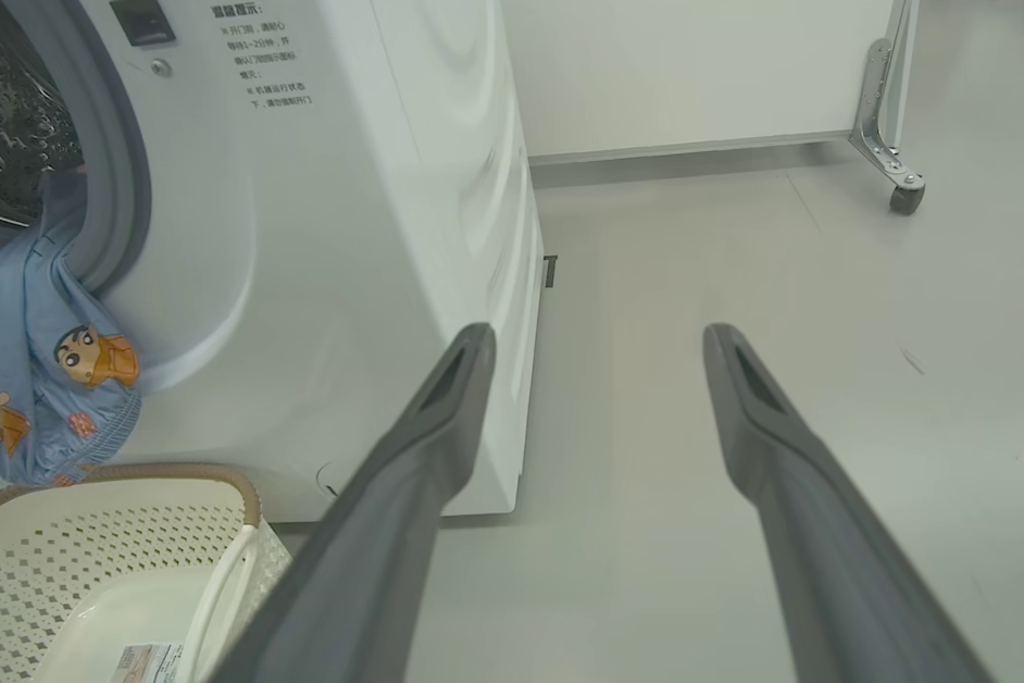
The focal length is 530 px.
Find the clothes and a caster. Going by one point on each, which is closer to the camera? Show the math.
Clothes: at (35, 379), depth ≈ 35.0 cm
Caster: at (903, 195), depth ≈ 88.4 cm
Depths: 35.0 < 88.4
Closer to the camera: clothes
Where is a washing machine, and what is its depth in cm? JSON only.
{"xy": [371, 173], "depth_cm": 28.2}
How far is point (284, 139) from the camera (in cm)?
26.8
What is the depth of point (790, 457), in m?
0.08
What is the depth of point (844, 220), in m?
0.92
